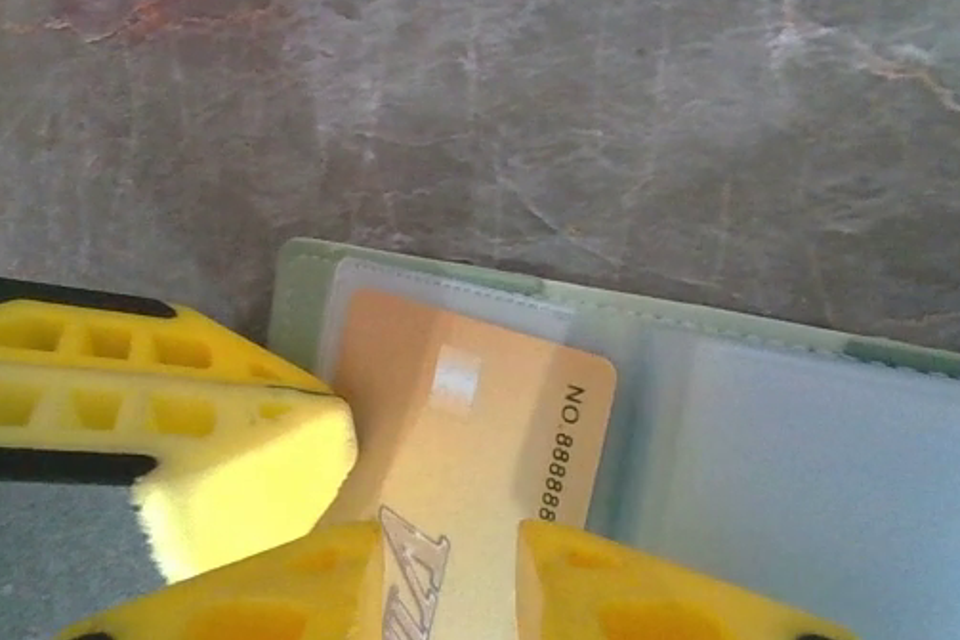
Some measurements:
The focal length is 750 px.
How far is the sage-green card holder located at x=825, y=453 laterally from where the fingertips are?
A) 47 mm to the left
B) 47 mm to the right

B) 47 mm to the right

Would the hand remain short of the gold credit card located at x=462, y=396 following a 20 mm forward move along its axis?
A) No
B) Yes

B) Yes

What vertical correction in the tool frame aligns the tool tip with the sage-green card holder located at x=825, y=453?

11 mm up.

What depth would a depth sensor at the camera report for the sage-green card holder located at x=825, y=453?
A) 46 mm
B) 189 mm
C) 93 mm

C) 93 mm

